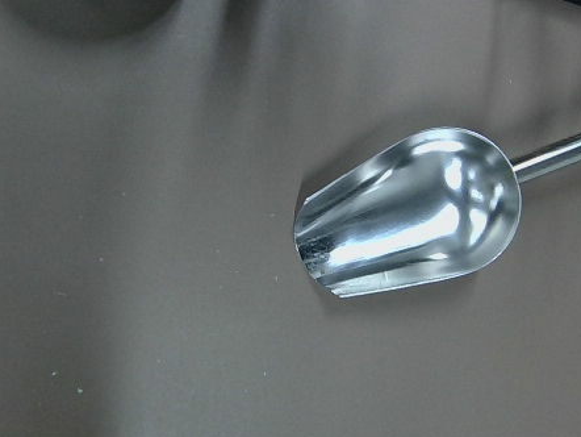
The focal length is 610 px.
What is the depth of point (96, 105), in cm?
39.8
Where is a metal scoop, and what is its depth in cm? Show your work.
Location: (426, 212)
Opposite edges: (455, 128), (485, 265)
Span in pixels = √((485 − 455)² + (265 − 128)²) = 140 px
Actual span ≈ 9.3 cm
Distance = focal length × actual span / span in pixels = 610 × 9.3 / 140 = 40.5 cm
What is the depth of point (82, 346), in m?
0.385
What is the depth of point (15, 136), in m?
0.388
